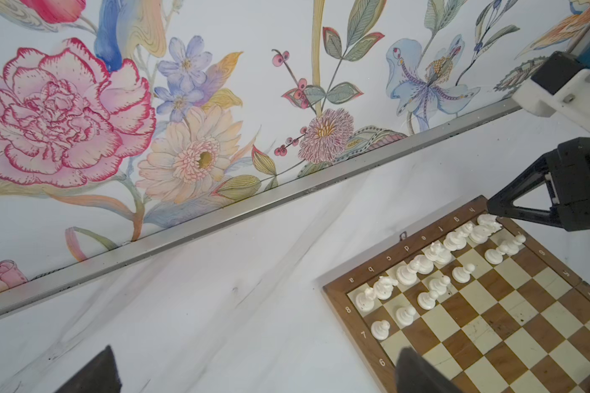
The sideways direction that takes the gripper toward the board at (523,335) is right.
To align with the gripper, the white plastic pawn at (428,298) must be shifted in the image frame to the left.
